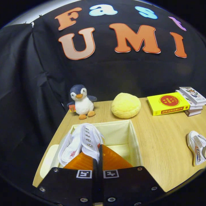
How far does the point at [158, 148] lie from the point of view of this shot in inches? Approximately 12.2 in.
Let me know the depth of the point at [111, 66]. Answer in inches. Approximately 26.5 in.
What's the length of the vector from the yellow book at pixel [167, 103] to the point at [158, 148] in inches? Approximately 13.1 in.
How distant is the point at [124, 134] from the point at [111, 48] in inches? Approximately 25.7 in.
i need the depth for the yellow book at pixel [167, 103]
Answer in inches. Approximately 19.6 in.
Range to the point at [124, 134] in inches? Approximately 11.6 in.
